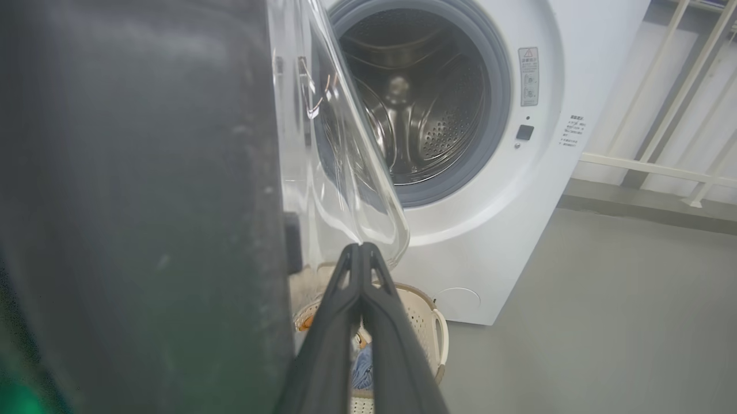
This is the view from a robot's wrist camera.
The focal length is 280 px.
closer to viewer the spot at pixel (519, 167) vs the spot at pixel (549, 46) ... The spot at pixel (549, 46)
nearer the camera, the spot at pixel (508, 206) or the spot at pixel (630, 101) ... The spot at pixel (508, 206)
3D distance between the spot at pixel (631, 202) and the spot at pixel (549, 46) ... 137.9 centimeters
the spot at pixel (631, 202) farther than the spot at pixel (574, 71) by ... 92.0 centimeters
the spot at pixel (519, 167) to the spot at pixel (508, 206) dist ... 6.8 centimeters
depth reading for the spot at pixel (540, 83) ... 39.9 centimeters
